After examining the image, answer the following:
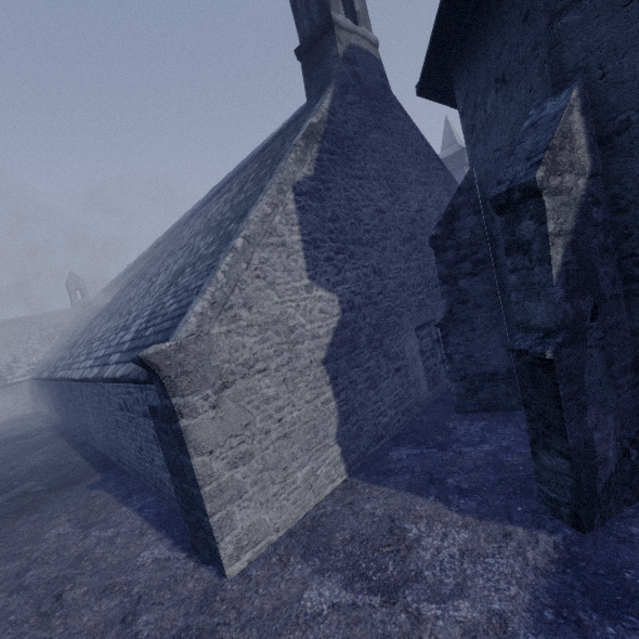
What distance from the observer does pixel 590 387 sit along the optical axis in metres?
3.91

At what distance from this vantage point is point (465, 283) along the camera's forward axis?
7409 millimetres

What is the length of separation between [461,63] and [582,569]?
26.6ft

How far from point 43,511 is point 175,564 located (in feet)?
18.9

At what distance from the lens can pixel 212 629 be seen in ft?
12.9

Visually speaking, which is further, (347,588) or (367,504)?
(367,504)

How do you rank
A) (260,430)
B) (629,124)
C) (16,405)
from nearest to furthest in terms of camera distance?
(629,124) → (260,430) → (16,405)

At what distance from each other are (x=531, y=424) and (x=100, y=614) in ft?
20.6

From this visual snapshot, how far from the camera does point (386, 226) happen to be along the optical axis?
8.62m

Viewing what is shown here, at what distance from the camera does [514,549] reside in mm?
3915

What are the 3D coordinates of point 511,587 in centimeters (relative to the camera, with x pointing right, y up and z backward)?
(201, -280, -348)

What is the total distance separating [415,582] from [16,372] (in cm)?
3931

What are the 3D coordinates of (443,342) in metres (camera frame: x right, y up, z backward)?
(2.85, -0.54, -7.84)

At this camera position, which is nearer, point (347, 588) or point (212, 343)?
point (347, 588)

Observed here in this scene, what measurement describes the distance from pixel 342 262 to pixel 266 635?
5920mm

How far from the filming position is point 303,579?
4312mm

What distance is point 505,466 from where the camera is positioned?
5.53 m

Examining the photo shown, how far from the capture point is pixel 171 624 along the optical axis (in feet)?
13.7

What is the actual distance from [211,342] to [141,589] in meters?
3.70

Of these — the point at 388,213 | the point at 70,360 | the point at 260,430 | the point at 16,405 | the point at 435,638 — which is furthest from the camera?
the point at 16,405

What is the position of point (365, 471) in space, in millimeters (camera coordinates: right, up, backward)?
(885, -2914, -6507)

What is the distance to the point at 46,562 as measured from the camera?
20.7 feet
